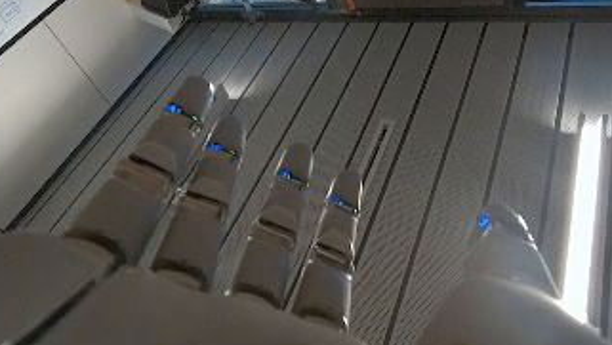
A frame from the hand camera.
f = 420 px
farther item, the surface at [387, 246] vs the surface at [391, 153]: The surface at [391, 153]
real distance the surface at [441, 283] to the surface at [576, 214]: 1.8 ft
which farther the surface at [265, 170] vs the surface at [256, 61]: The surface at [256, 61]
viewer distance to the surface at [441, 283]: 4.7 ft
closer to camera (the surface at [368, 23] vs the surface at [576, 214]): The surface at [576, 214]
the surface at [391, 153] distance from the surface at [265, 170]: 1.9 ft
